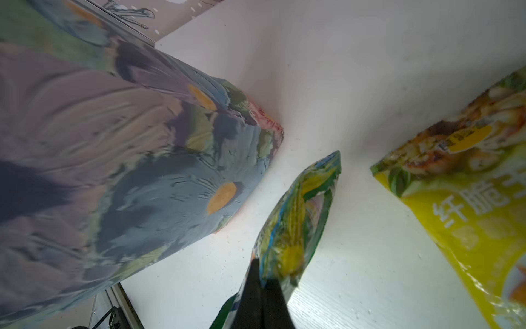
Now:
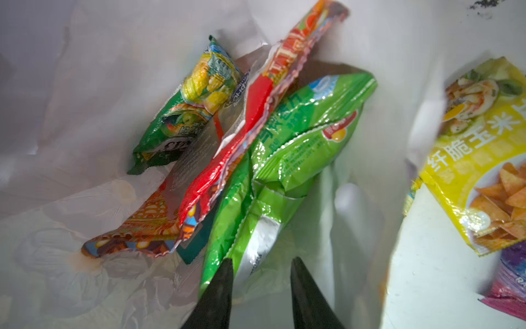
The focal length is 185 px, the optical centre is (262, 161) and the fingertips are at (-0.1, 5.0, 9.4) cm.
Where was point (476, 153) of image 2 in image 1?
[516, 206]
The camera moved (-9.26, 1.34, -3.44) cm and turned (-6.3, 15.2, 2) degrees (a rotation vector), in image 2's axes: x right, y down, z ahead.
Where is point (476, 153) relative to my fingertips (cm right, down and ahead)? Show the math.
Match in image 1: (516, 206)
Lens distortion: small
Without the rotation = (516, 206) rotated by (6.3, -15.2, -2) degrees = (409, 171)
Parallax in x = 409 - 476 = -67 px
Pixels from centre = 409 - 262 = 147 px
Depth = (focal length * move right - pixels from centre * move ahead) / parallax = (185 * (-9.26) - 147 * (-3.44)) / (-67) = (-1713.1 - (-505.68)) / (-67) = -1207.42 / (-67) = 18.0 cm
Right of the camera ~ 21.0 cm
Down from the camera ~ -0.8 cm
Offset = (right, down, depth) - fingertips = (21.0, -0.8, 18.0) - (-0.1, 5.0, 9.4) = (21.1, -5.8, 8.6) cm
Would the fingertips close on that exact spot? no
